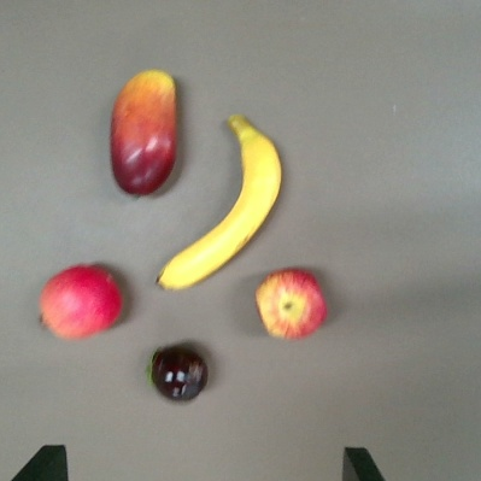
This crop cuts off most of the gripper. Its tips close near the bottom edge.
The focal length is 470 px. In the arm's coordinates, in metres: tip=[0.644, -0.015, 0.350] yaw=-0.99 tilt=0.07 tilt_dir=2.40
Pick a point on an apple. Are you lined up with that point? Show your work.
Apple: at (289, 303)
Going straight down, the gripper lands at: (247, 317)
Offset right in the image ~ 0.044 m
Offset up in the image ~ 0.021 m
Image right, in the arm's axes = (cos(yaw), sin(yaw)) = (cos(-0.99), sin(-0.99)) = (0.549, -0.836)
Image up, in the arm's axes = (-sin(yaw), cos(yaw)) = (0.836, 0.549)
Move = offset right * image right + offset up * image up = 0.044 * (0.549, -0.836) + 0.021 * (0.836, 0.549) = (0.042, -0.025) m
Goal = tip + move = (0.644, -0.015) + (0.042, -0.025) = (0.686, -0.040) m
Distance to move = sqrt(0.042**2 + (-0.025)**2) = 0.049 m
Lined up (within 0.02 m)? 0.049 >= 0.02, so no
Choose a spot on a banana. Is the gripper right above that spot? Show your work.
Banana: at (234, 213)
Going straight down, the gripper lands at: (247, 317)
Offset right in the image ~ -0.009 m
Offset up in the image ~ 0.109 m
Image right, in the arm's axes = (cos(yaw), sin(yaw)) = (cos(-0.99), sin(-0.99)) = (0.549, -0.836)
Image up, in the arm's axes = (-sin(yaw), cos(yaw)) = (0.836, 0.549)
Move = offset right * image right + offset up * image up = -0.009 * (0.549, -0.836) + 0.109 * (0.836, 0.549) = (0.086, 0.067) m
Goal = tip + move = (0.644, -0.015) + (0.086, 0.067) = (0.730, 0.052) m
Distance to move = sqrt(0.086**2 + 0.067**2) = 0.109 m
Lined up (within 0.02 m)? 0.109 >= 0.02, so no
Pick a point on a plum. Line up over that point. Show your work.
Plum: at (177, 373)
Going straight down, the gripper lands at: (247, 317)
Offset right in the image ~ -0.069 m
Offset up in the image ~ -0.049 m
Image right, in the arm's axes = (cos(yaw), sin(yaw)) = (cos(-0.99), sin(-0.99)) = (0.549, -0.836)
Image up, in the arm's axes = (-sin(yaw), cos(yaw)) = (0.836, 0.549)
Move = offset right * image right + offset up * image up = -0.069 * (0.549, -0.836) + (-0.049) * (0.836, 0.549) = (-0.079, 0.031) m
Goal = tip + move = (0.644, -0.015) + (-0.079, 0.031) = (0.565, 0.016) m
Distance to move = sqrt((-0.079)**2 + 0.031**2) = 0.085 m
Lined up before the move (within 0.02 m)? 0.085 >= 0.02, so no
